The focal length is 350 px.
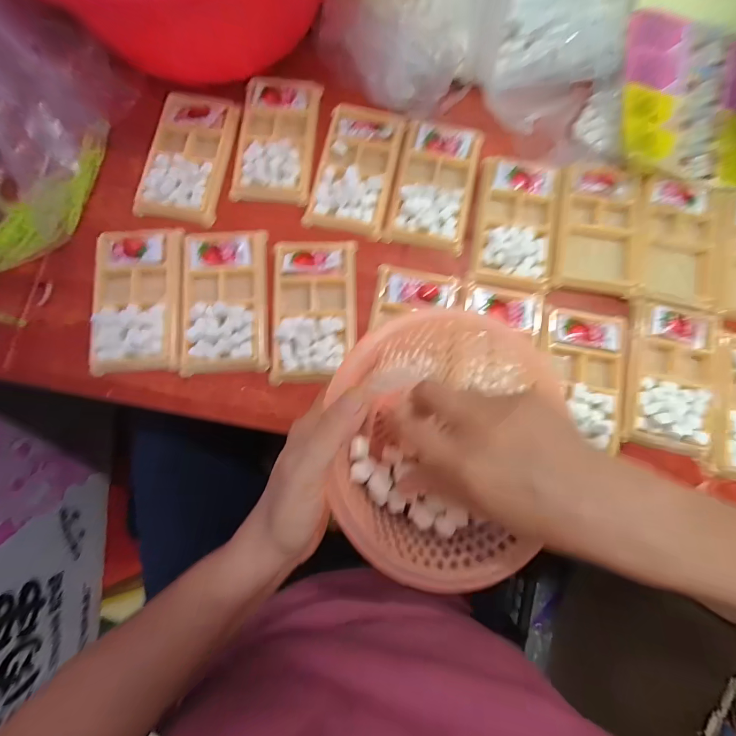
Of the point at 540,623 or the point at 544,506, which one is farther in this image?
the point at 540,623

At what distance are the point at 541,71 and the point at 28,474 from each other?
2.483 feet

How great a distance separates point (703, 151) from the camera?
1.181 ft

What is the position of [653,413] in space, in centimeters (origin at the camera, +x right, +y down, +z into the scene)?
(25.5, 4.1, 31.5)

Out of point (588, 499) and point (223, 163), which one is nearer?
point (588, 499)

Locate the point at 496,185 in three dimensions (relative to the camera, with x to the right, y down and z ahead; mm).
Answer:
(130, -185, 357)

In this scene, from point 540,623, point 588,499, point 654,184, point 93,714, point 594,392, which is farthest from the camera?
point 540,623

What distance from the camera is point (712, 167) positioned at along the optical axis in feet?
1.170

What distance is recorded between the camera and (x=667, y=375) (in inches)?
12.79

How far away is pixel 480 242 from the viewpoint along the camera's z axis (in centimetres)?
34.5

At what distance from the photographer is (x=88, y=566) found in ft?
1.722

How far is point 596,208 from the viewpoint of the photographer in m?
0.351

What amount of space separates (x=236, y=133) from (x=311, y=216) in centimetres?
11.7

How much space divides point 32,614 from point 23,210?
469 millimetres

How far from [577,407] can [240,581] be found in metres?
0.300

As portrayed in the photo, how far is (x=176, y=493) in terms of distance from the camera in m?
0.439

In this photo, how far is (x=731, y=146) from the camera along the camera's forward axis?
14.42 inches

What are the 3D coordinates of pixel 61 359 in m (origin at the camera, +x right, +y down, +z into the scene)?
(-0.280, -0.008, 0.321)

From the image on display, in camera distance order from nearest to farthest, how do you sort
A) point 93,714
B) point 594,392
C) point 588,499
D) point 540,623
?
point 588,499 → point 93,714 → point 594,392 → point 540,623

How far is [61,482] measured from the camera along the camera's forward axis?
483 mm

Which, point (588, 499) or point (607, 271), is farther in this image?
point (607, 271)

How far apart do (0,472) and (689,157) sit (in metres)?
0.826

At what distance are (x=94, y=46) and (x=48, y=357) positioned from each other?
0.986 feet
